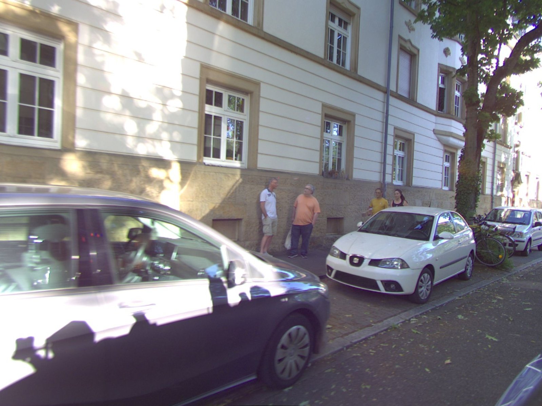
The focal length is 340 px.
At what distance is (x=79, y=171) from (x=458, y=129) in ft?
49.0

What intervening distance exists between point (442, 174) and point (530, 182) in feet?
51.7

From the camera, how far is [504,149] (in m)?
20.2

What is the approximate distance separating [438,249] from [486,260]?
3.84 meters

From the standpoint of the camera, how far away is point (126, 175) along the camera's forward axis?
590 cm

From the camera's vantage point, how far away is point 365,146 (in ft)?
35.3

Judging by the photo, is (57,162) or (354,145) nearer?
(57,162)

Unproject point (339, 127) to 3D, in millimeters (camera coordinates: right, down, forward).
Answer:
(2116, -2243, 10306)

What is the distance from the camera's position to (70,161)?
5323 mm

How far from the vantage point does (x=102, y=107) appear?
5.67 m

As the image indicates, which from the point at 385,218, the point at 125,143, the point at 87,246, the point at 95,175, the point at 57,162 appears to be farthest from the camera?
the point at 385,218

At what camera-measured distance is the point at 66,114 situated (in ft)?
17.4

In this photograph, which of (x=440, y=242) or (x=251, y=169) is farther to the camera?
(x=251, y=169)

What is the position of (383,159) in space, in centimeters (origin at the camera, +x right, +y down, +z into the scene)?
(381, -143, 1144)

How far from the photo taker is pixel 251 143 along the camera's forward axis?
25.7ft

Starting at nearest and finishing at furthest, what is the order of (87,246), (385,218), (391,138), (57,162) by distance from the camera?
(87,246) < (57,162) < (385,218) < (391,138)

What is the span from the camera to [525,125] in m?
23.0

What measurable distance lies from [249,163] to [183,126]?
182 centimetres

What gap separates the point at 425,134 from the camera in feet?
44.1

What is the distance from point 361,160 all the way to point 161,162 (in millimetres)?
6577

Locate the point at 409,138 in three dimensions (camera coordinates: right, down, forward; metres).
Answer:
(5.32, -2.38, 12.97)

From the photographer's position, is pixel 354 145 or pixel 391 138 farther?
pixel 391 138

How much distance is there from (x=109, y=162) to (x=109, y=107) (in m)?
0.92
